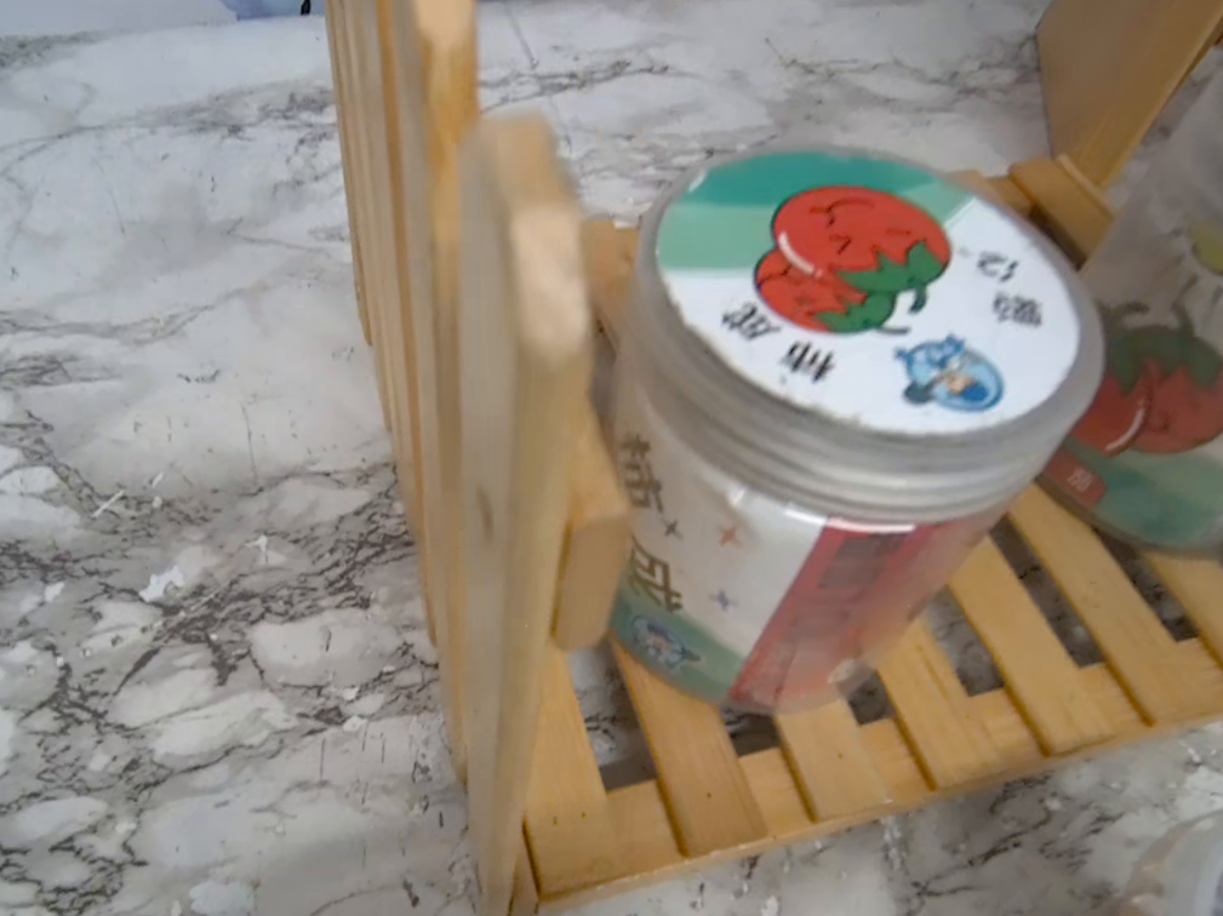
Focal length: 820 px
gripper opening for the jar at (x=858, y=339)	7.2 centimeters.
